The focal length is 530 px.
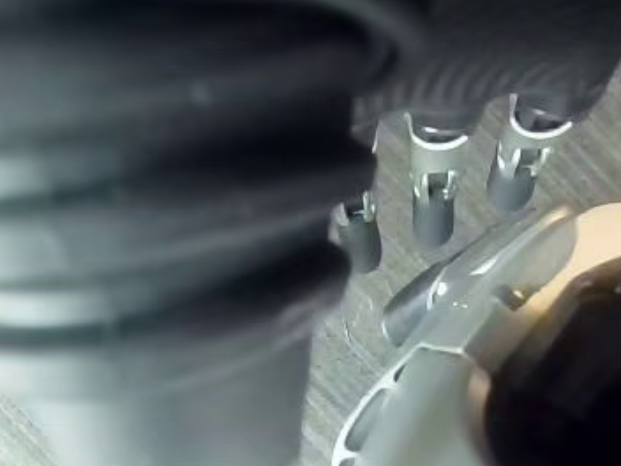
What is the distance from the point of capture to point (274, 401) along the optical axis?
62mm

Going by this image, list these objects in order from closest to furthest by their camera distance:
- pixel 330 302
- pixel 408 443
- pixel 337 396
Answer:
pixel 330 302 → pixel 408 443 → pixel 337 396

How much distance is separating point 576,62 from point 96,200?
6.1 centimetres

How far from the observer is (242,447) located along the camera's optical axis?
6.3 centimetres

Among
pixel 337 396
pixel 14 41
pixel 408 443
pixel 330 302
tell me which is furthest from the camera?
pixel 337 396

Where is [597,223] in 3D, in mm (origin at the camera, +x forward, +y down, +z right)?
(147, -3, 82)

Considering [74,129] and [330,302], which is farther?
[330,302]

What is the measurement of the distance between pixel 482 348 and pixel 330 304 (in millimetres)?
68

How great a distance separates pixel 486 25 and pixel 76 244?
0.151 feet

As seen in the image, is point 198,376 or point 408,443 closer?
point 198,376

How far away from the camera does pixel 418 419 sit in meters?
0.094

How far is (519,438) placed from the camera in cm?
8.7

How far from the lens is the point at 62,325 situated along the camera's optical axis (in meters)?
0.049

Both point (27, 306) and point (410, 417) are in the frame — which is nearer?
point (27, 306)

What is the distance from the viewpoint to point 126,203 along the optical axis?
46 millimetres

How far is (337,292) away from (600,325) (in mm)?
73

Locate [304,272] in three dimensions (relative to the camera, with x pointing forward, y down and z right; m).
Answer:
(0.057, 0.004, -0.001)

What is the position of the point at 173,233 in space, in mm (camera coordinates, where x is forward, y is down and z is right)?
(47, 0, -11)

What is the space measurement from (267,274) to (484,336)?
3.40 inches

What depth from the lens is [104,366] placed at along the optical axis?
1.99 inches

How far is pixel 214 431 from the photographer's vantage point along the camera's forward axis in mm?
60

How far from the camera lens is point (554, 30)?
0.064m

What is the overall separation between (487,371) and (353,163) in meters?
0.073
